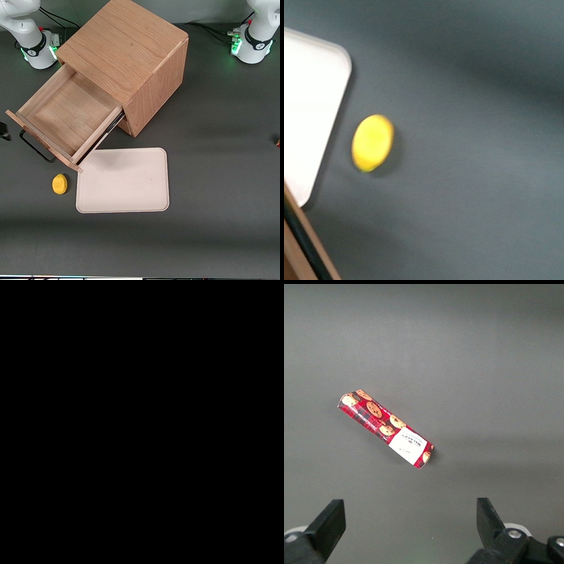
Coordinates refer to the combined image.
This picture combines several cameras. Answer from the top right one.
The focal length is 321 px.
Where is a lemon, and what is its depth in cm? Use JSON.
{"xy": [373, 142], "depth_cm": 46.0}
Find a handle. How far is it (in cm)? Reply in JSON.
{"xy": [298, 227], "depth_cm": 18.7}
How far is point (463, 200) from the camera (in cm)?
49.2
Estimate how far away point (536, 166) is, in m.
0.472
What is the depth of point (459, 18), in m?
0.466
